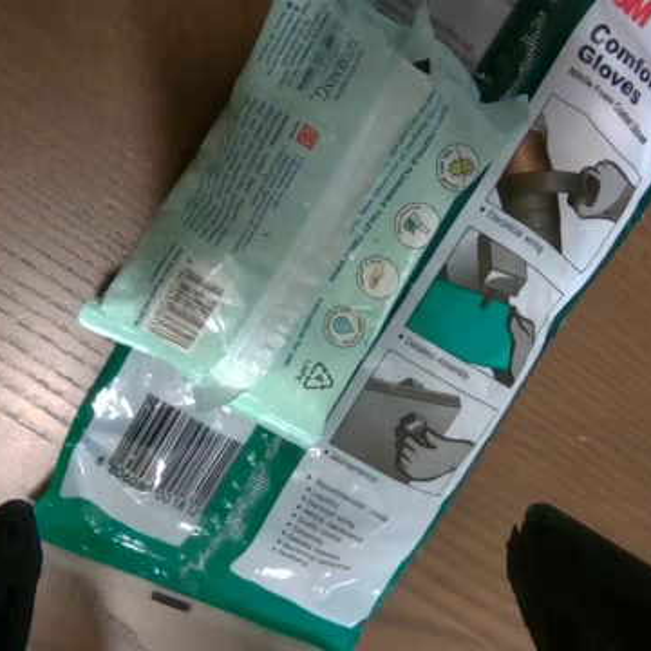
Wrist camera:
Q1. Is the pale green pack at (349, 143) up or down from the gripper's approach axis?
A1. up

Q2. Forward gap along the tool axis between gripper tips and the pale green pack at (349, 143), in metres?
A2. 0.090

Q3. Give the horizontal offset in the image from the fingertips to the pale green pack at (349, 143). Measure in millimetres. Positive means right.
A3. 21

